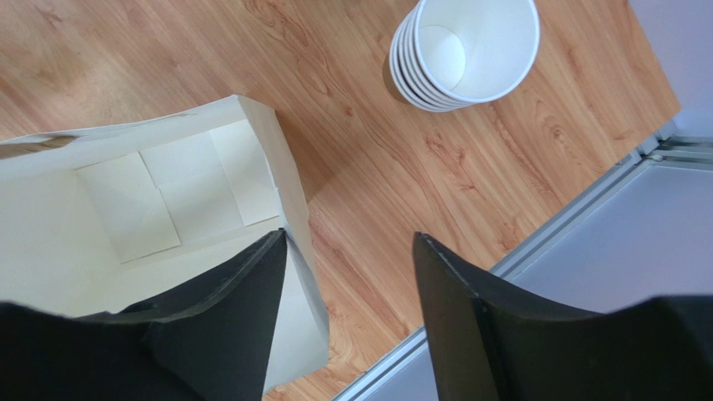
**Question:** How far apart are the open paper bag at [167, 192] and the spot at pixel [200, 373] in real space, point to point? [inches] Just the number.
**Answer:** 14.0

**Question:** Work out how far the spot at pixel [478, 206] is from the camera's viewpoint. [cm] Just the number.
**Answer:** 43.5

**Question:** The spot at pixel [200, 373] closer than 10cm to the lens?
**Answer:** yes

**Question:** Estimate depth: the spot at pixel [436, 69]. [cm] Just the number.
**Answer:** 32.9

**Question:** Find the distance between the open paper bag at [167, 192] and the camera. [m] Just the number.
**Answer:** 0.379

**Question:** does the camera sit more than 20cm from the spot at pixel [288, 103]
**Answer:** yes

